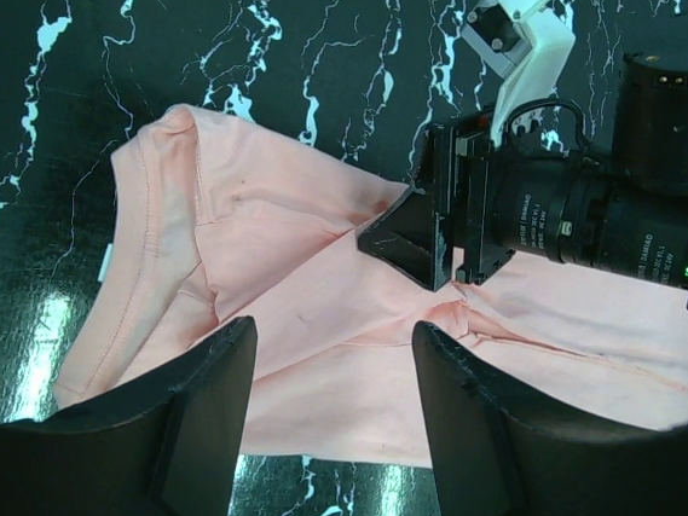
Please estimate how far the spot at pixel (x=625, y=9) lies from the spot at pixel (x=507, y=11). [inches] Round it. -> Best guess: 16 in.
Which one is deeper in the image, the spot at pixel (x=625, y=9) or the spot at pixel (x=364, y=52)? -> Farther: the spot at pixel (x=625, y=9)
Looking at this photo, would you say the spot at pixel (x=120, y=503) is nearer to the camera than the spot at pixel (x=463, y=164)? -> Yes.
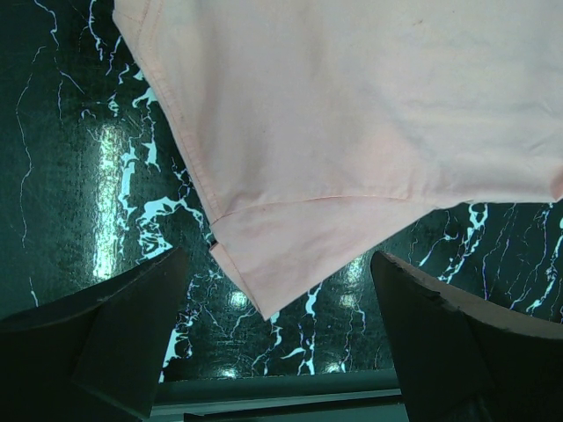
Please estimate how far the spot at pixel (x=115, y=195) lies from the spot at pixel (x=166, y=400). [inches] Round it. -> Best guess: 7 in.
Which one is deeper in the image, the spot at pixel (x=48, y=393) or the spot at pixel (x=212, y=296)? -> Farther: the spot at pixel (x=212, y=296)
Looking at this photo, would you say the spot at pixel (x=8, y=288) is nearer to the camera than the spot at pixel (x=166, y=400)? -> Yes.
